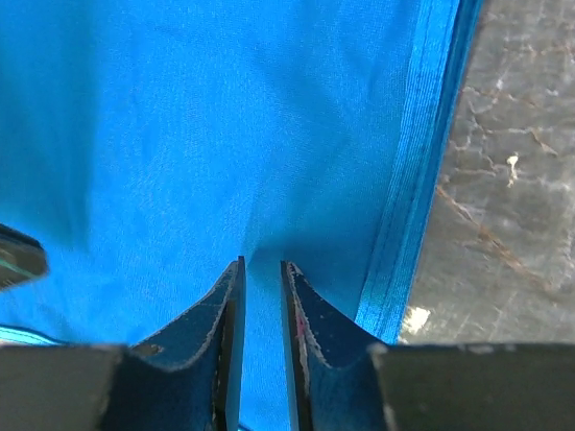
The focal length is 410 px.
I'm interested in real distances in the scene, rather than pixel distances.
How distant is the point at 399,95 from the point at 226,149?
0.203 ft

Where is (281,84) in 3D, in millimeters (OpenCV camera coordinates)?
(-2, -42, 131)

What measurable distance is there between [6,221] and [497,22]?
23.1 cm

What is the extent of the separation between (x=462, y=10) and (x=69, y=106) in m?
0.151

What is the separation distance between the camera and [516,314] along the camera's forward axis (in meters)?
0.128

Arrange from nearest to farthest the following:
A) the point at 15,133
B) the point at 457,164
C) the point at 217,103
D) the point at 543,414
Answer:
the point at 543,414
the point at 457,164
the point at 217,103
the point at 15,133

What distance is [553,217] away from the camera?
0.115m

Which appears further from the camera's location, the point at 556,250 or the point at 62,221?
the point at 62,221

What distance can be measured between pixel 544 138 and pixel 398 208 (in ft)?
0.139

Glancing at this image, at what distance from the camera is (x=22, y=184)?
7.61 inches

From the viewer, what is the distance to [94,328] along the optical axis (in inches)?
8.27

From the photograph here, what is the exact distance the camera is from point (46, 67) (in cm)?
16.5

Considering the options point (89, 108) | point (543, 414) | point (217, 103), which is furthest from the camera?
point (89, 108)

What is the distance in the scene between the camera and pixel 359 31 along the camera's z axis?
0.383 ft

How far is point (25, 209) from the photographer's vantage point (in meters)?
0.198

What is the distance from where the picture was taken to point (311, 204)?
5.54 inches

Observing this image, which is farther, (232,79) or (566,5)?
(232,79)

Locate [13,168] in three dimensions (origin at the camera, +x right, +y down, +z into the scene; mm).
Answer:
(-135, -23, 192)

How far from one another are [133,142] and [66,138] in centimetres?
3.7

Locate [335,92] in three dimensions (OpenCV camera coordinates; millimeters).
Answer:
(15, -38, 126)

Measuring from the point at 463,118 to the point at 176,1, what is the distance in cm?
9.9

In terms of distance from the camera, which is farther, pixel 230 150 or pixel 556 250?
pixel 230 150

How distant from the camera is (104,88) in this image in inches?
6.20
